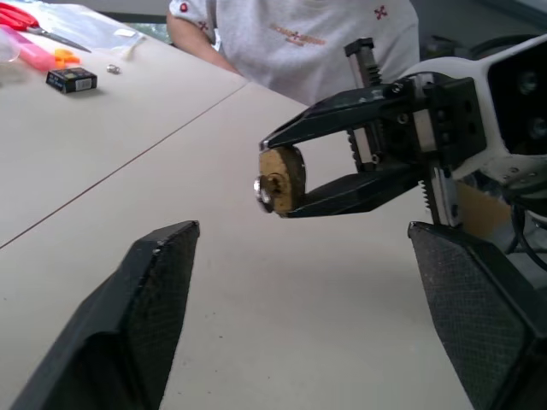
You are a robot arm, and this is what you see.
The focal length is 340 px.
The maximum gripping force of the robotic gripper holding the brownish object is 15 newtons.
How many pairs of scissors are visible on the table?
One pair

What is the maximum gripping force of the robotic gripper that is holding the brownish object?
Its maximum gripping force is 15 newtons.

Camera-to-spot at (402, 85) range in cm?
13.6 centimeters

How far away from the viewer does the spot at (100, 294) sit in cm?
6.3 centimeters

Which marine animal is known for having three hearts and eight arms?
The octopus

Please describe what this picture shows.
A black robotic gripper holds a small brownish disc-like object with a shiny metal part above a pale tabletop, while a person in a light shirt is partly visible behind the table and the dark jaws of another gripper appear in the foreground.

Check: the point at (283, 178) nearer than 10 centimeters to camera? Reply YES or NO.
NO

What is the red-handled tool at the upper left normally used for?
Cutting paper or similar materials

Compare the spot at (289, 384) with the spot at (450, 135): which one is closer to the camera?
the spot at (450, 135)

